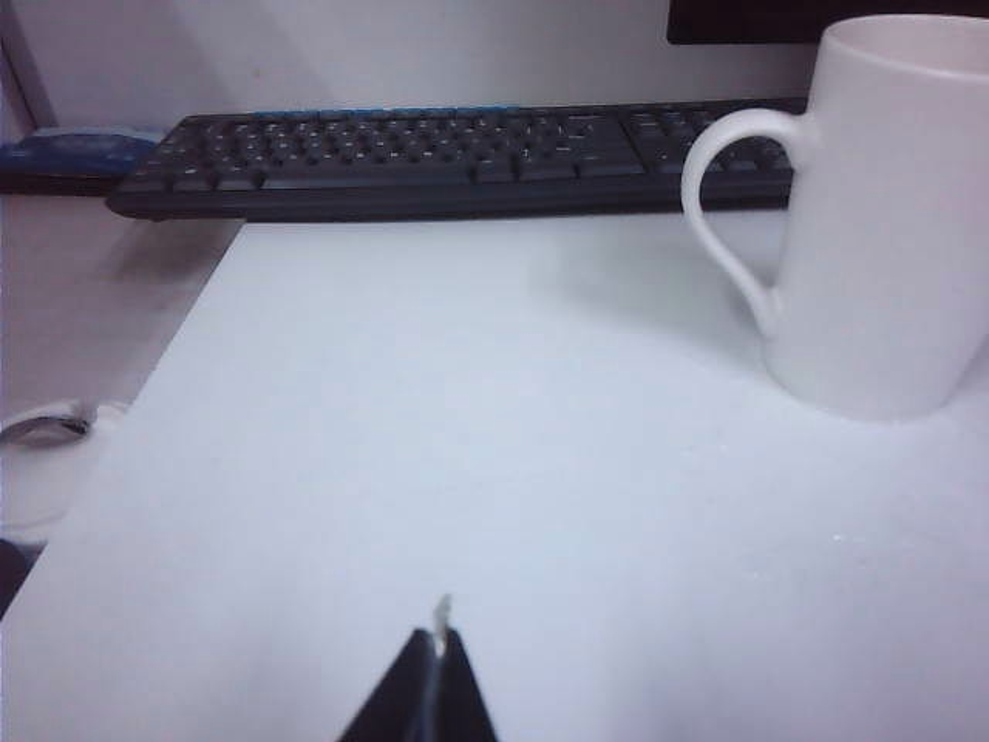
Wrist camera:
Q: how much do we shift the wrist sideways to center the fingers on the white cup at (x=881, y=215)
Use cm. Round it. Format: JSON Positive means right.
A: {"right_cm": 12}
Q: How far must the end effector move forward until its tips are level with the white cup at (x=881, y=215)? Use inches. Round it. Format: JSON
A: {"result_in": 6}
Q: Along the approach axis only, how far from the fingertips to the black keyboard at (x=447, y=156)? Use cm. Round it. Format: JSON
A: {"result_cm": 35}
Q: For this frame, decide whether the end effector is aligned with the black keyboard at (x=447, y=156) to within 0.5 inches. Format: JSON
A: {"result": false}
